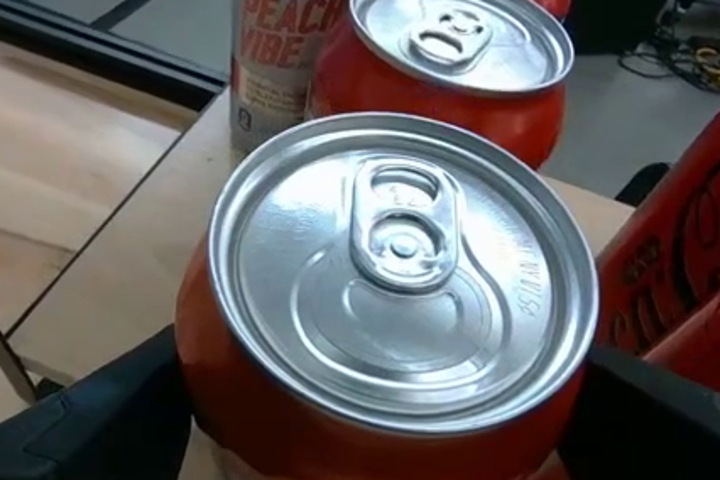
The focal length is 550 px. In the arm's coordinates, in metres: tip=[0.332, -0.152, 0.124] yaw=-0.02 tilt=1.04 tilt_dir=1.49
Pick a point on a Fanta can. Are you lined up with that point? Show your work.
Fanta can: at (381, 349)
Spot straight below the gripper: (382, 352)
Offset right in the image ≈ -0.008 m
Offset up in the image ≈ -0.019 m
Image right, in the arm's axes = (cos(yaw), sin(yaw)) = (cos(-0.02), sin(-0.02)) = (1.000, -0.020)
Image up, in the arm's axes = (-sin(yaw), cos(yaw)) = (0.020, 1.000)
Move = offset right × image right + offset up × image up = -0.008 × (1.000, -0.020) + (-0.019) × (0.020, 1.000) = (-0.008, -0.019) m
Target = tip + move = (0.332, -0.152) + (-0.008, -0.019) = (0.324, -0.171) m
Length of the move = √((-0.008)² + (-0.019)²) = 0.021 m
Lined up (within 0.02 m)? 0.021 ≥ 0.02, so no
